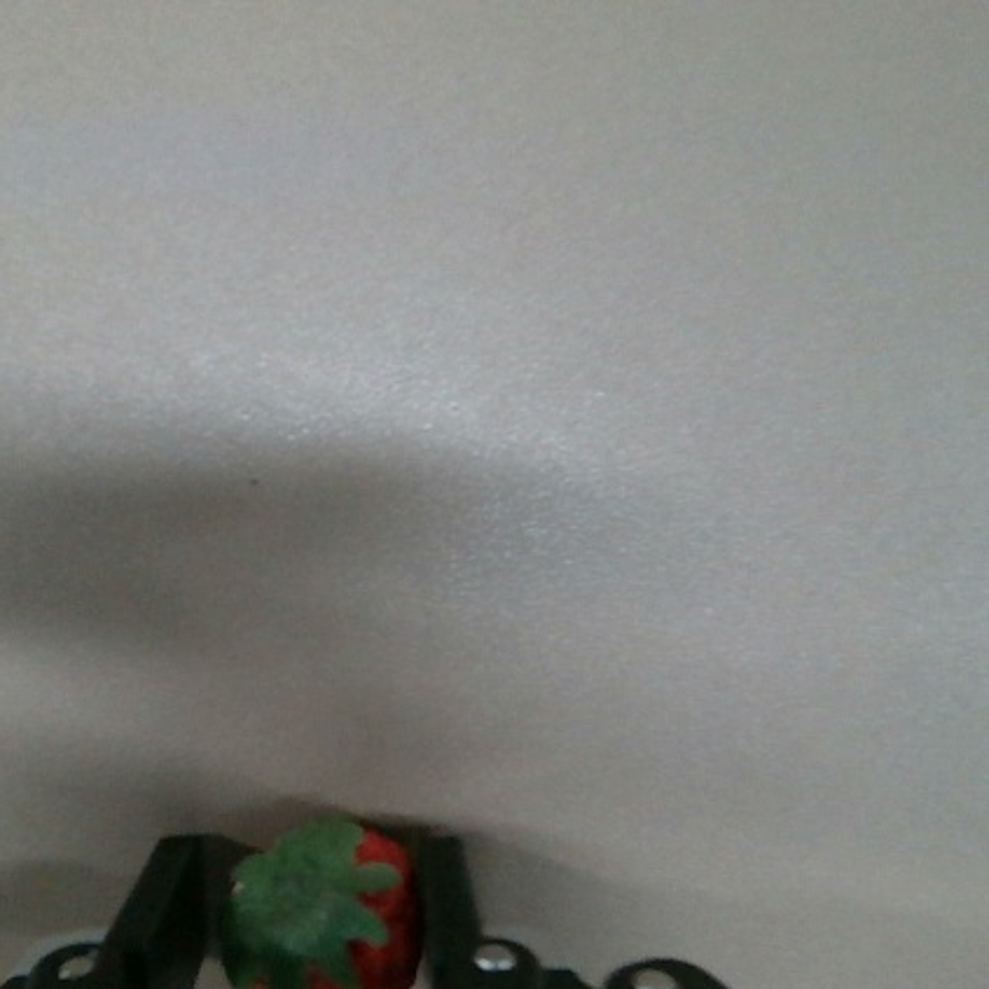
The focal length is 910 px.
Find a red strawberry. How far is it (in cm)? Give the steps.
Location: (323, 941)
Edges: (223, 928), (419, 928)
Size in pixels = 419 − 223 = 196 px
Real size ≈ 2.9 cm
Distance = focal length × real size ÷ size in pixels = 910 × 2.9 ÷ 196 = 13.5 cm
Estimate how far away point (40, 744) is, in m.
0.144
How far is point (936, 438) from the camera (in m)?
0.148
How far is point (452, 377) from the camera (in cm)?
14.2
